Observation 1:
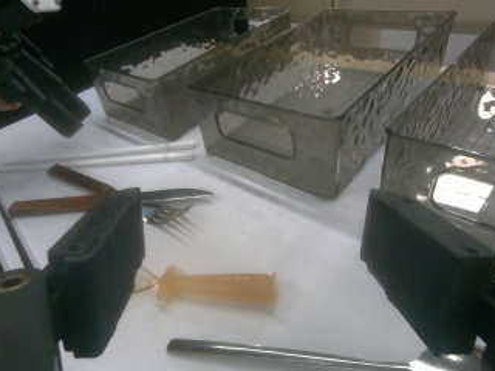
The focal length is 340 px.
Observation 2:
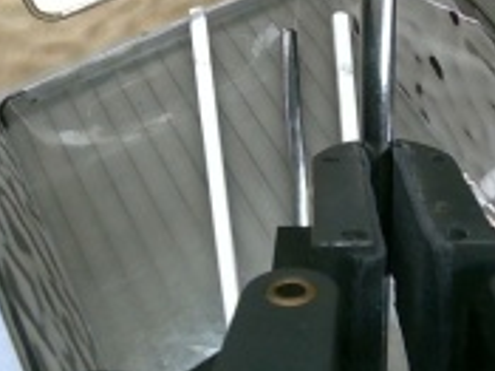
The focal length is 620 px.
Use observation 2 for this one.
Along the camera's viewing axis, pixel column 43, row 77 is 10 in out.
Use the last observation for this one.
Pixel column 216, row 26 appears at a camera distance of 11 in.
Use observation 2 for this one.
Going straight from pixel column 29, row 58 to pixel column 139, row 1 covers 2 in.
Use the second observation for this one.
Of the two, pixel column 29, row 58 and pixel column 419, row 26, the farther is pixel column 29, row 58.
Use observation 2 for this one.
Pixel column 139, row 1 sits 10 in from the camera.
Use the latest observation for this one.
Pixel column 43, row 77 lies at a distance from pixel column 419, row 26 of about 6 in.
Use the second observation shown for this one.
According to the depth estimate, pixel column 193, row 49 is 10 in from the camera.
